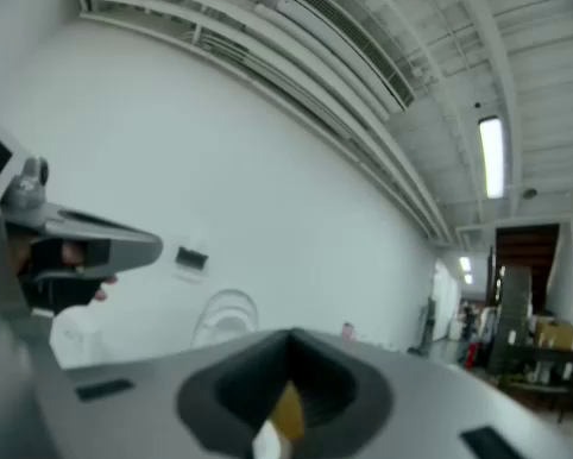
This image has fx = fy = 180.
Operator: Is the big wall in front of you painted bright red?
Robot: No, it's whitish.
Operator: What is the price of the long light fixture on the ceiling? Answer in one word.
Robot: Unknown
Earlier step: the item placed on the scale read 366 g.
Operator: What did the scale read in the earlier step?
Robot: 366 g
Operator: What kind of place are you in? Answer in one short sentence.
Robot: It is an indoor, workshop-like space with a high ceiling.
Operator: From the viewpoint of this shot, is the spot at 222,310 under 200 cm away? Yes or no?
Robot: Yes.
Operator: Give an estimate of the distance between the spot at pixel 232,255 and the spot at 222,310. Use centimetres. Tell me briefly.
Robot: My estimate is 37.3 cm.
